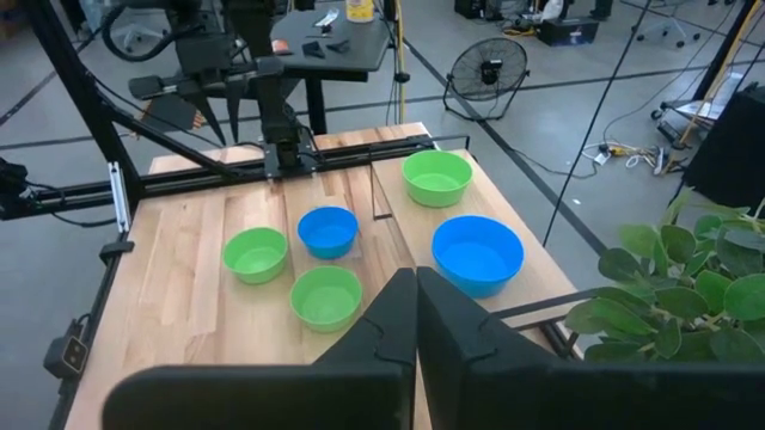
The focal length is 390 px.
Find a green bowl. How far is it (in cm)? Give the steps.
Pixel: (436, 171)
Opposite edges: (405, 179), (470, 179)
Span in the image = 470 − 405 = 65 px
Physical span ≈ 11.1 cm
Depth = focal length × physical span / span in the image = 390 × 11.1 / 65 = 66.6 cm
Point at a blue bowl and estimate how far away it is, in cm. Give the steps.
Pixel: (328, 226)
Opposite edges: (298, 232), (356, 232)
Span in the image = 356 − 298 = 58 px
Physical span ≈ 11.7 cm
Depth = focal length × physical span / span in the image = 390 × 11.7 / 58 = 78.7 cm
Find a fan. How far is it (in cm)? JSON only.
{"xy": [490, 72], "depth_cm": 282.5}
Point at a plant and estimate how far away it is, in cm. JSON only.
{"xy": [678, 312], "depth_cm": 22.7}
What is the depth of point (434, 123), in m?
2.918
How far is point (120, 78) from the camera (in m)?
3.506
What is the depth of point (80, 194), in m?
0.891
